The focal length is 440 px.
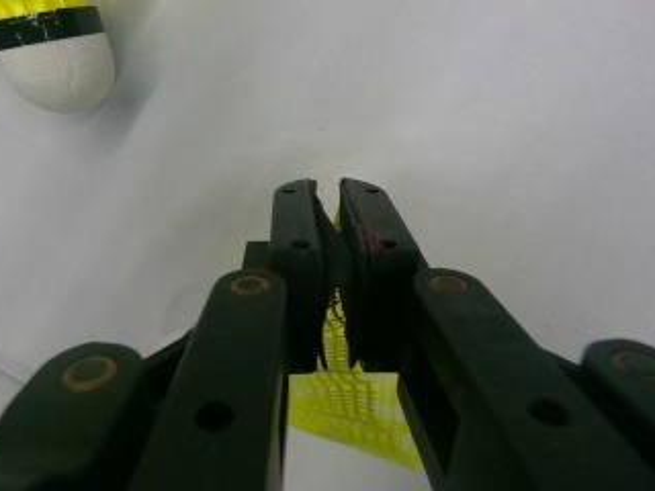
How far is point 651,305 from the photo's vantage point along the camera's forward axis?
14.7 centimetres

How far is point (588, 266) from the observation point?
0.470 ft

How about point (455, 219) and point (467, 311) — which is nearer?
point (467, 311)

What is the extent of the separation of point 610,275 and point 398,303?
0.099 m

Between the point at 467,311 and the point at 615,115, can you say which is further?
the point at 615,115

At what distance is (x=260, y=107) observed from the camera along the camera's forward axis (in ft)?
0.419

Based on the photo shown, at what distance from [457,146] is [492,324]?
0.257 feet

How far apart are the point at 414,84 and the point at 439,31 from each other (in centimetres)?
1.5

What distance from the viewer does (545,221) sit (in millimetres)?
139

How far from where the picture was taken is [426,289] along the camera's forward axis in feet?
0.254

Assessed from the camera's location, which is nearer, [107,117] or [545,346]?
[107,117]

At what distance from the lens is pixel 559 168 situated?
135mm

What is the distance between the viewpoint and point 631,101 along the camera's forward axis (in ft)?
0.427

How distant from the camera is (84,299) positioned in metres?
0.142

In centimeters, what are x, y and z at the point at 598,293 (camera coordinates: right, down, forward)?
(8.6, 1.5, 14.6)

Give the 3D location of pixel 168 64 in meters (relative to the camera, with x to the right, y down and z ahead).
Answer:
(-0.045, -0.052, 0.124)

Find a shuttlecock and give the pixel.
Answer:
(353, 404)

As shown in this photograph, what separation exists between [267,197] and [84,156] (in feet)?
0.186
